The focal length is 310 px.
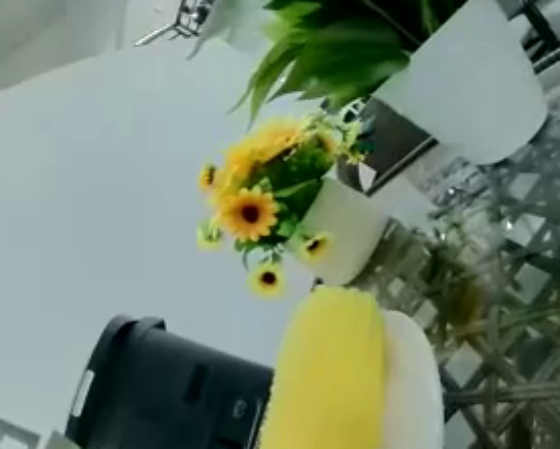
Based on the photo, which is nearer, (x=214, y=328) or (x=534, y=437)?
(x=534, y=437)

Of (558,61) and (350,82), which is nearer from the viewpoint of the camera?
(350,82)

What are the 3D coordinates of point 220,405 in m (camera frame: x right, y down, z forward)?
(-0.231, 0.555, 0.942)

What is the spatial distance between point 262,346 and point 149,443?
3.209ft

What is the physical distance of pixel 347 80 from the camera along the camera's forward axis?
16.6cm

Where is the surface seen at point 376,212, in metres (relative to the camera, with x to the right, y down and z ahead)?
(0.096, -0.015, 0.315)

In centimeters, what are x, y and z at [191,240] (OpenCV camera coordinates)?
(-51.9, 8.4, 196.5)

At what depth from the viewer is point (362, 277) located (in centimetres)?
31.5

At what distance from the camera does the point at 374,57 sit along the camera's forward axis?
6.35 inches

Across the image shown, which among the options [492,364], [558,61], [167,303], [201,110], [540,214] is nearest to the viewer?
[492,364]

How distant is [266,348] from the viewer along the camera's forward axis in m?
1.761

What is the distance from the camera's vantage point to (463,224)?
0.205m

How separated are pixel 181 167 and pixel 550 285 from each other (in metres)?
2.256

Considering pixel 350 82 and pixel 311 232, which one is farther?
pixel 311 232

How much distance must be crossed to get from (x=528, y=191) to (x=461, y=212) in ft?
0.205

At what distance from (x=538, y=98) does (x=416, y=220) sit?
15.1 centimetres

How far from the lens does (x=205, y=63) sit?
2.787m

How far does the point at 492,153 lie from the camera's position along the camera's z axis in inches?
7.48

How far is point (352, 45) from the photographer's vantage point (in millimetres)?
170

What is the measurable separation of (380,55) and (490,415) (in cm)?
19.5

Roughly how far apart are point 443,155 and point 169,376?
997mm

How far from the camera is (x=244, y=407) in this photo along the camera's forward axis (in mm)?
955

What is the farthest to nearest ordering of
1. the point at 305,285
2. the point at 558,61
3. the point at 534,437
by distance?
the point at 305,285, the point at 558,61, the point at 534,437
